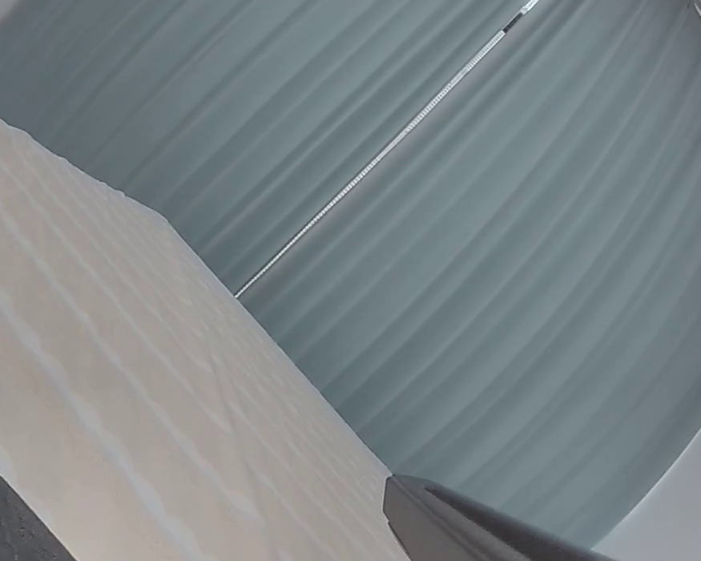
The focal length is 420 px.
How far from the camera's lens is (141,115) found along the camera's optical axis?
1.324 meters

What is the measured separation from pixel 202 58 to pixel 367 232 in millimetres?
872

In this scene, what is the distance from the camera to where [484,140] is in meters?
1.449

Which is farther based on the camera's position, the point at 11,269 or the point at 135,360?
the point at 135,360

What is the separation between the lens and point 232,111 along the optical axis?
1.358 m

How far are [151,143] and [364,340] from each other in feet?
3.300

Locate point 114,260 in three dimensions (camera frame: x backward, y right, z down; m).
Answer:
(-0.420, -0.265, -0.024)

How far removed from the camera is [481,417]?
54.99 inches

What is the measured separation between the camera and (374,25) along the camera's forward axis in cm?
143.4

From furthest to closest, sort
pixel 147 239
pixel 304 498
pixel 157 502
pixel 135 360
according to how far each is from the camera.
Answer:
pixel 147 239, pixel 304 498, pixel 135 360, pixel 157 502

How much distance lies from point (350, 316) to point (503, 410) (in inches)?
24.09

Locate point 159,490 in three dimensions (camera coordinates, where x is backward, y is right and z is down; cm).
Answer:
(-19.6, -9.8, 11.9)

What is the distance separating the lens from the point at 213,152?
134.1 cm

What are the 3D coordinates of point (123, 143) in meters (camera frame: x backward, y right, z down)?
(-1.311, -0.795, -0.520)

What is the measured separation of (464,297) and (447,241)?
18.6 cm

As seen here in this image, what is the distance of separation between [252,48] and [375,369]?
3.920 feet

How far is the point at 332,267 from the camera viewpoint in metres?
1.358

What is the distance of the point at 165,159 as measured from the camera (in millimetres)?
1320

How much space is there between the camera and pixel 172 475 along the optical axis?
220 millimetres

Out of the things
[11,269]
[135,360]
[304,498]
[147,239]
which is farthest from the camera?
[147,239]

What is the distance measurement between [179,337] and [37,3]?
6.397ft

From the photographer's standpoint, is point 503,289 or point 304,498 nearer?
point 304,498

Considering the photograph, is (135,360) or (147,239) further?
(147,239)
